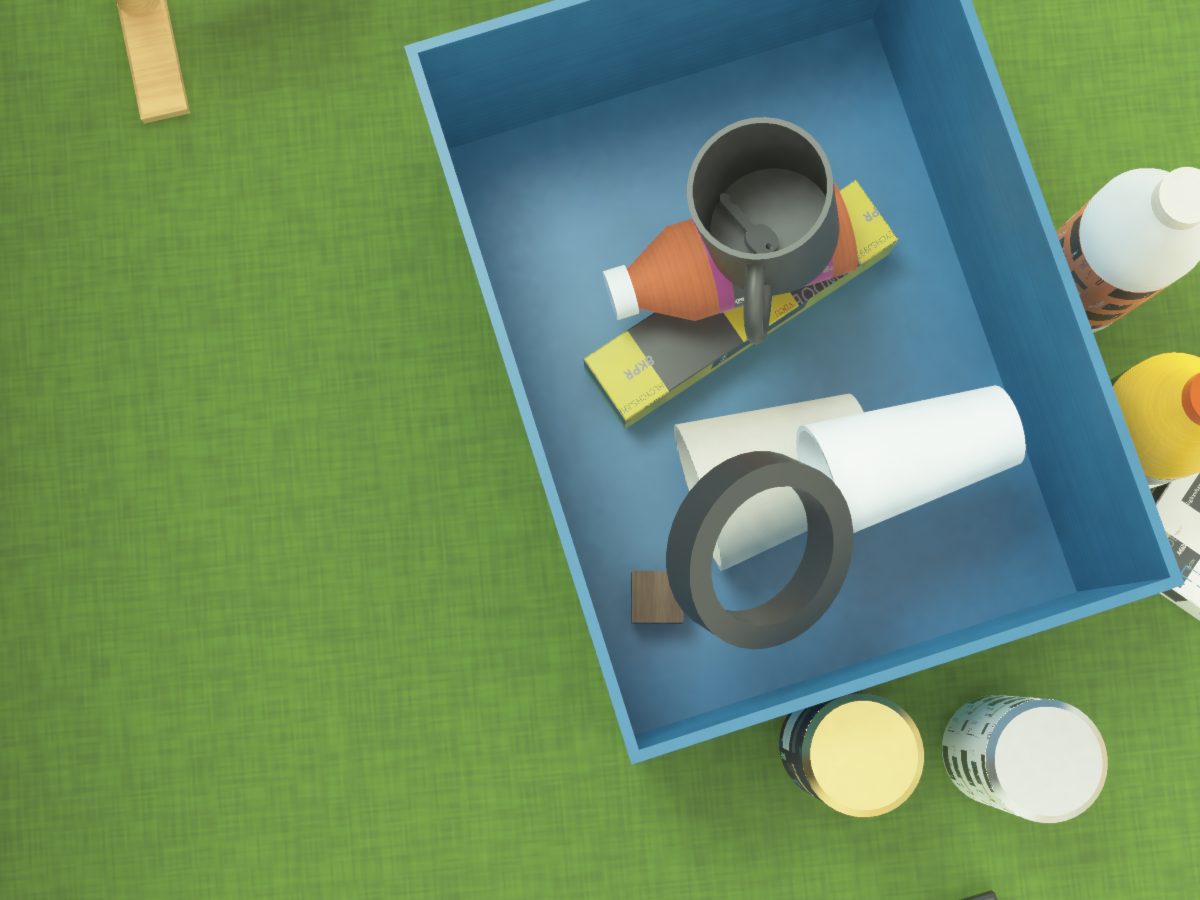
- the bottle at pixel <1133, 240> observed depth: 87.7cm.
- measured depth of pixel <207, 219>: 104.1cm.
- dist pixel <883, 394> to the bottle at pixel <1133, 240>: 19.9cm.
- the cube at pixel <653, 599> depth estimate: 97.6cm.
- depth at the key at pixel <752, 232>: 91.9cm.
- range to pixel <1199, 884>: 98.7cm.
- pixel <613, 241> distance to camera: 103.6cm.
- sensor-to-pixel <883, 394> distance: 102.3cm.
